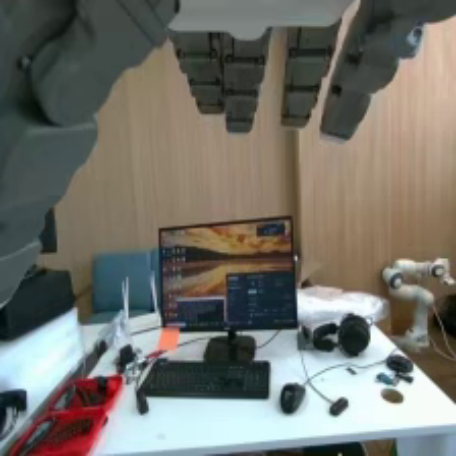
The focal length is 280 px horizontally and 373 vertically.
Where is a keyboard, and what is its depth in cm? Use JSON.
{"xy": [206, 379], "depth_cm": 93.1}
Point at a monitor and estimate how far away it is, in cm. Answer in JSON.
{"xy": [226, 269], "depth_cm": 107.1}
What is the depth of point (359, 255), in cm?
248.1
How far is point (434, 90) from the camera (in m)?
2.464
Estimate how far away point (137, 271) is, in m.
2.411
